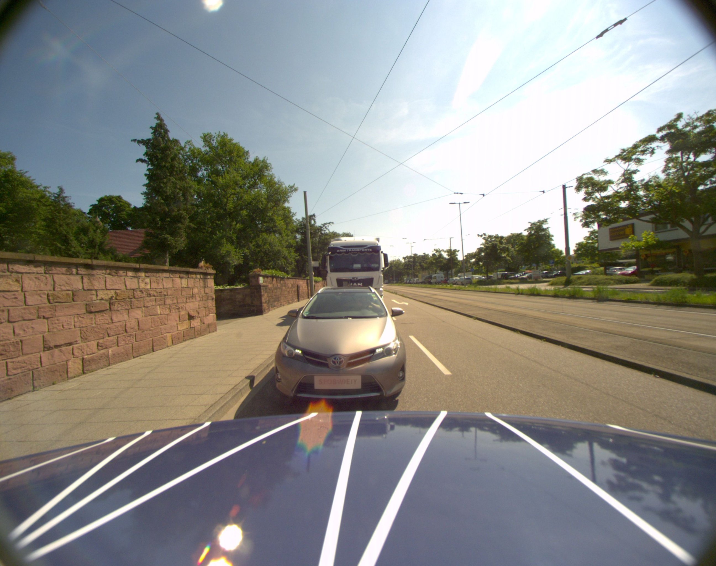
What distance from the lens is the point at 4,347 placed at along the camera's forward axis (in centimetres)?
331

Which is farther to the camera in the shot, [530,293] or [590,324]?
[530,293]

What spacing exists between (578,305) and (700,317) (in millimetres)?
3874

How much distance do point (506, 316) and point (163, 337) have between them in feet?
36.9

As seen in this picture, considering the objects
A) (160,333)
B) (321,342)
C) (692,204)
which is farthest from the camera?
(692,204)

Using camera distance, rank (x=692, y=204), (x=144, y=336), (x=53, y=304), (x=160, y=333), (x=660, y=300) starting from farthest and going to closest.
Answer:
(x=692, y=204) > (x=660, y=300) > (x=160, y=333) > (x=144, y=336) > (x=53, y=304)

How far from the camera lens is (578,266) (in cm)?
5949

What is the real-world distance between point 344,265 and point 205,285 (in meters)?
6.49

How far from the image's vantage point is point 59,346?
3.89 m

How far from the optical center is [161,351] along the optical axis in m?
5.84

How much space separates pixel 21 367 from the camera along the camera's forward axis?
3.46 metres

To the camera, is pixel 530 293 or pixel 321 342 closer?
pixel 321 342

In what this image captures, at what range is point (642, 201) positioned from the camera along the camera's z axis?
56.7ft

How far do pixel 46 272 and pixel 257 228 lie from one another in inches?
1308

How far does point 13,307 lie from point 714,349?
38.1 feet

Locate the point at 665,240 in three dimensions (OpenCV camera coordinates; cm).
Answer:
(2851, -420, 2341)

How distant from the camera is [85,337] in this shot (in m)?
4.27

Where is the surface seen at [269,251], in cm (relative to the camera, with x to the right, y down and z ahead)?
(-1104, -420, 3073)

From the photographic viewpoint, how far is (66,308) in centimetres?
403

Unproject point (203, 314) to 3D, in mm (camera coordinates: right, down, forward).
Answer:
(-4647, 851, 7512)

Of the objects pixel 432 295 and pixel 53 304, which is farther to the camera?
pixel 432 295

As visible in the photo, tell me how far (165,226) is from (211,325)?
9516 mm

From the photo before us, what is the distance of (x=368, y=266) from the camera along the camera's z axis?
11261 millimetres
